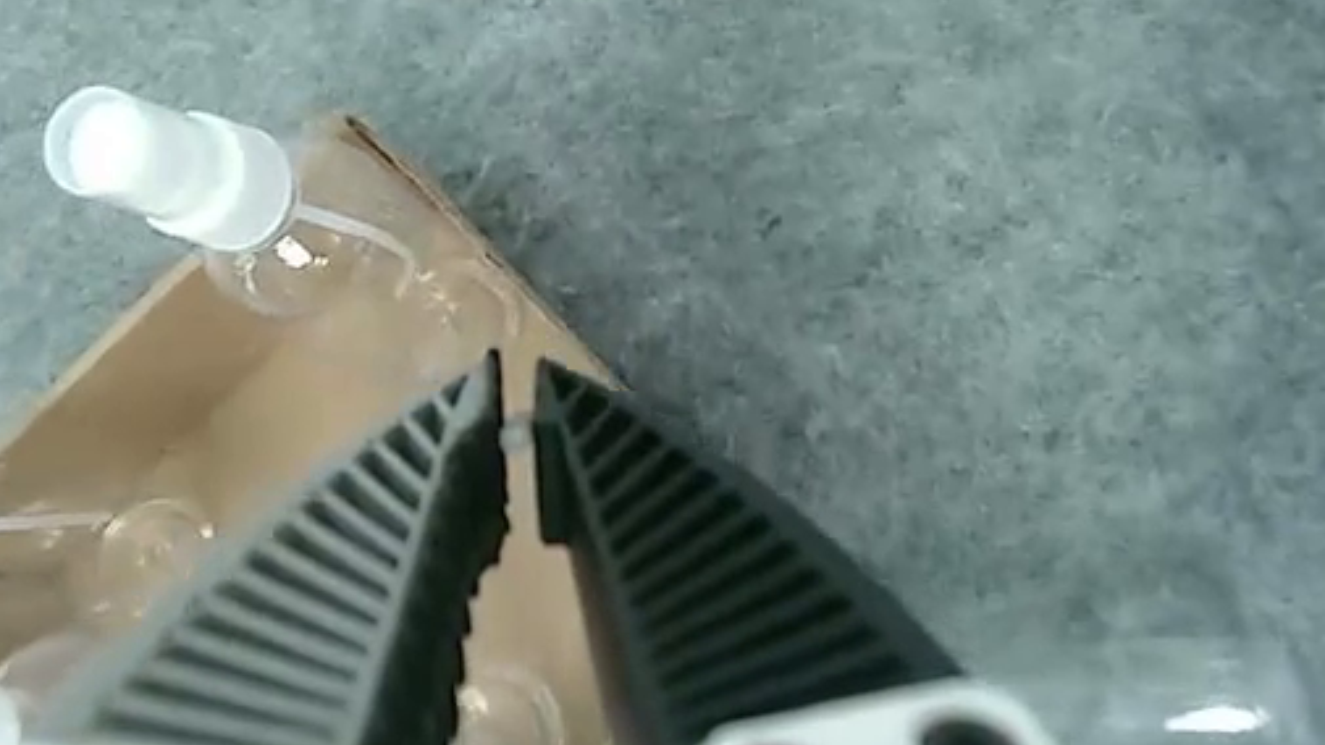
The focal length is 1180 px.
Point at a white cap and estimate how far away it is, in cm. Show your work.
Pixel: (208, 177)
Edge pixels: (152, 220), (187, 113)
Apparent size = √((187 − 152)² + (220 − 113)²) = 113 px
True size ≈ 2.0 cm
Distance from the camera = focal length × true size ÷ apparent size = 1180 × 2.0 ÷ 113 = 20.9 cm
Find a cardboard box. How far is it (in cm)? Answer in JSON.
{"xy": [208, 400], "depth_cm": 31.2}
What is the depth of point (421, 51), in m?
0.31
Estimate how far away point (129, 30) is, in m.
0.34
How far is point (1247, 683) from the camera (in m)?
0.24
